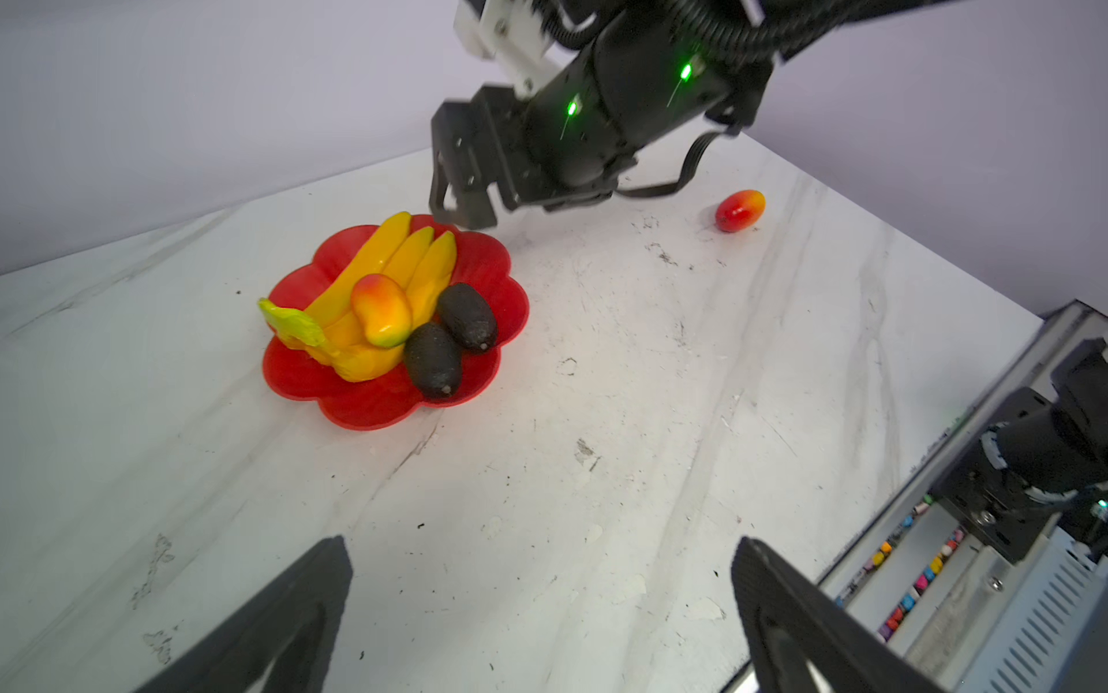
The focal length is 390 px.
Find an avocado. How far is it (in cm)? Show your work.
Position in the image: (467, 316)
Opposite edges: (451, 333), (487, 303)
Size in the image = sqrt((487 - 451)^2 + (333 - 303)^2) = 47 px
Real size: about 4.5 cm
Distance = focal length * real size / size in the image = 390 * 4.5 / 47 = 37.3 cm
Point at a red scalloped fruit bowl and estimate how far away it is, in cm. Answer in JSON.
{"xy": [367, 405], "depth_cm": 35.5}
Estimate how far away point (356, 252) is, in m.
0.443
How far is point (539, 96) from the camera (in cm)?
22.1
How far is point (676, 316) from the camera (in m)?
0.463
